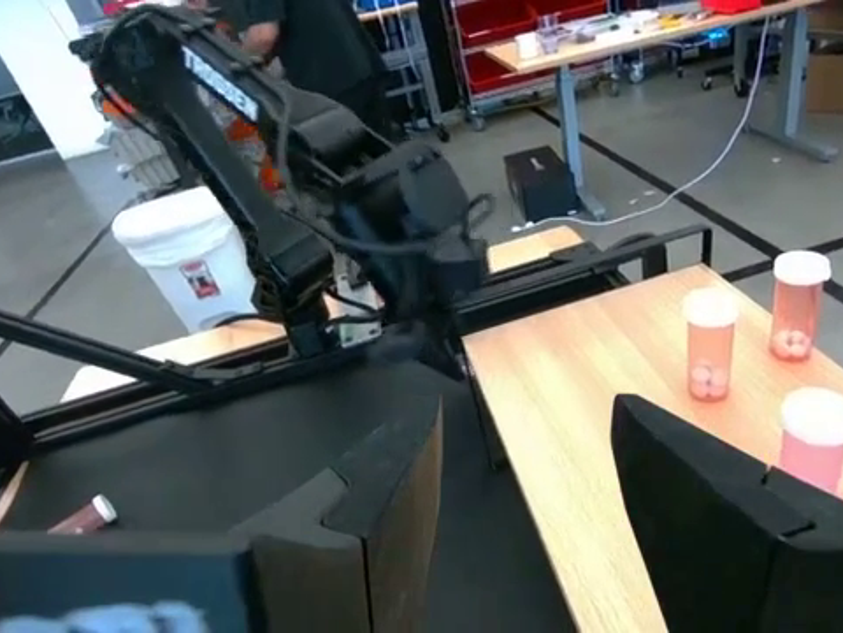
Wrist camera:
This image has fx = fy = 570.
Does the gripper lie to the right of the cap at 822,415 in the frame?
No
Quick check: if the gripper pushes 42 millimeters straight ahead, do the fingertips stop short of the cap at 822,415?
Yes
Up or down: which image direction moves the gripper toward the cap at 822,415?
Down
